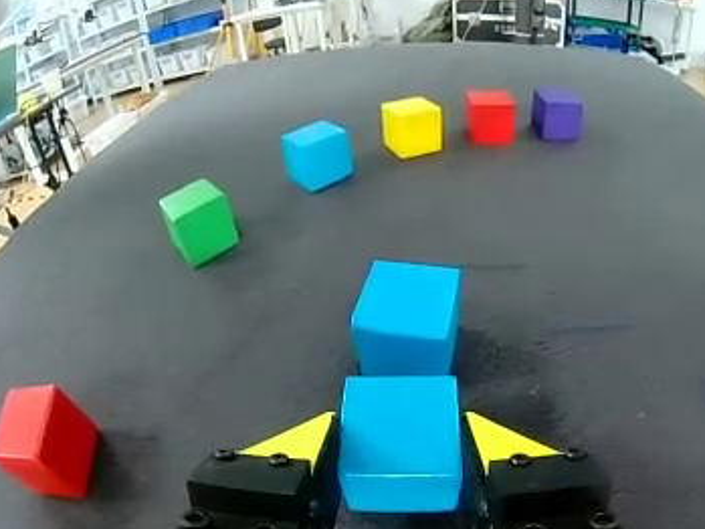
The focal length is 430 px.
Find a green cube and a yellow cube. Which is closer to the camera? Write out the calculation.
Green cube: pixel (196, 217), depth ≈ 18.6 cm
Yellow cube: pixel (413, 122), depth ≈ 26.1 cm
Compare the depths: 18.6 < 26.1
Closer: green cube
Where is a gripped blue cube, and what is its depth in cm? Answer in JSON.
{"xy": [398, 420], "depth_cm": 9.7}
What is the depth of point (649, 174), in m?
0.249
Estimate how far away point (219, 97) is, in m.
0.432
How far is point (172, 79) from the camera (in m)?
3.898
